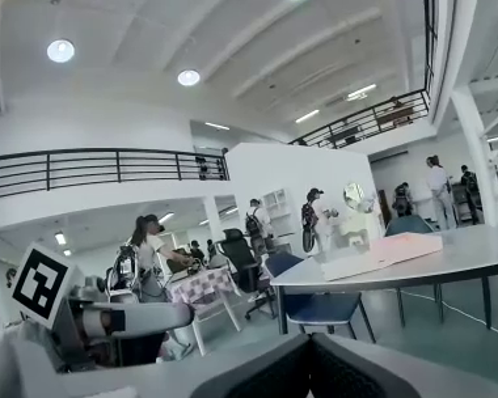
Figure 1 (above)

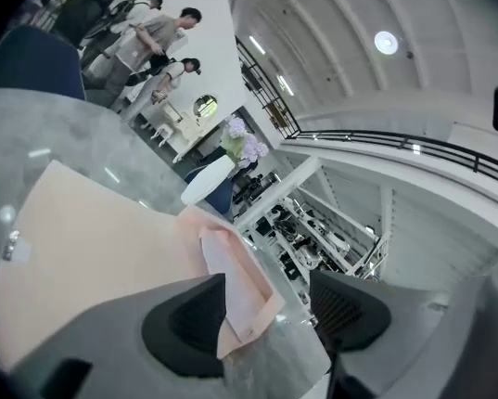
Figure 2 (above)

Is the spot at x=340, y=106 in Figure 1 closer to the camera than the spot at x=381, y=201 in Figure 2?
No.
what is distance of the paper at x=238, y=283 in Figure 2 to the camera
32 centimeters.
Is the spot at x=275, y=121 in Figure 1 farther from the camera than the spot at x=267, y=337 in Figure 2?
Yes.
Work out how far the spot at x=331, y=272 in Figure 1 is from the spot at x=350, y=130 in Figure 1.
568 centimeters.
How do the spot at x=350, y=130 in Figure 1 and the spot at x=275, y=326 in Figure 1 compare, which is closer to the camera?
The spot at x=275, y=326 in Figure 1.
